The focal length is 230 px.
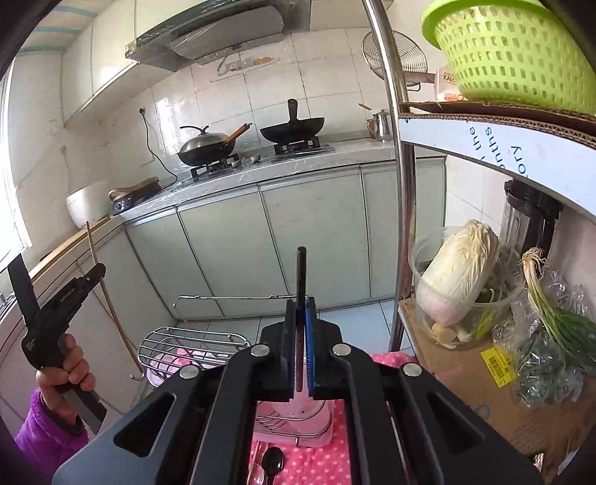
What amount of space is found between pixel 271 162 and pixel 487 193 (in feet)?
2.644

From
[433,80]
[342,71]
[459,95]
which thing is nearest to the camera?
[459,95]

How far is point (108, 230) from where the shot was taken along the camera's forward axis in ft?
2.718

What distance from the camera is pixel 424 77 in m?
0.279

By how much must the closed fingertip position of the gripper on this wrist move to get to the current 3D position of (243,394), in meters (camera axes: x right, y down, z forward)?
(-0.018, 0.008, -0.072)

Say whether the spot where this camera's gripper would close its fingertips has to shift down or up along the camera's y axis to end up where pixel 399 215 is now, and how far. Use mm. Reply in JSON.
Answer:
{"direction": "up", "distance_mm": 97}

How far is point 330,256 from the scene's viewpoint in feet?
3.301

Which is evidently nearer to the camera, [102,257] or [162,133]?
[102,257]

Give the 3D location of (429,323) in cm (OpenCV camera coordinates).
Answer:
(25.8, 15.3, 38.3)

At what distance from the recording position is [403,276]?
0.471 metres

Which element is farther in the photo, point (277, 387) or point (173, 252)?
point (173, 252)

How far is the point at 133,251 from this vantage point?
101.3 cm

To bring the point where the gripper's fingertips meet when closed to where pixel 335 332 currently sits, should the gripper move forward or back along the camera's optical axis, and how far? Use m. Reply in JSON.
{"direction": "back", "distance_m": 0.033}

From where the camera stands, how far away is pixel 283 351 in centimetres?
8.4

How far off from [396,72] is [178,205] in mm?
940

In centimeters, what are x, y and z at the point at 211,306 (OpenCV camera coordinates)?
(-48.9, 33.5, 119.0)

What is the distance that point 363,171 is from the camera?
81.9cm

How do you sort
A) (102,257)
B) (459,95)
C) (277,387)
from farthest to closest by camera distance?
(102,257)
(459,95)
(277,387)

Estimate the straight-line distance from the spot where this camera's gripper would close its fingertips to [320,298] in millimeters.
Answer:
1031

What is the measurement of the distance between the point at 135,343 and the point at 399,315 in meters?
1.197

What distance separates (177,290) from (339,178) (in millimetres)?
1015

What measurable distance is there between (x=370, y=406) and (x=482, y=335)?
43.0 centimetres

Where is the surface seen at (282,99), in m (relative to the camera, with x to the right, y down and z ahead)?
(-0.095, -0.871, 1.162)

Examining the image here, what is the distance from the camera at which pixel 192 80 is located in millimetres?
1074

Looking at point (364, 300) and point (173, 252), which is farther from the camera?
point (364, 300)

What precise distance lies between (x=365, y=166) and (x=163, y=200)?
867 millimetres

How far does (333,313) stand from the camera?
3.858 ft
